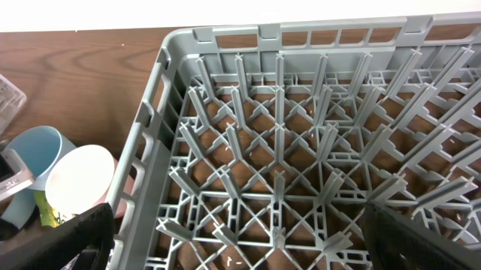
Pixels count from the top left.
Question: Judging by the camera image, is 'the gripper is not to the right of the pink cup at 79,180' false or true?
Options: true | false
Answer: false

Question: Which border of the frame, left or right, lies furthest from the pink cup at 79,180?
Options: left | right
Answer: right

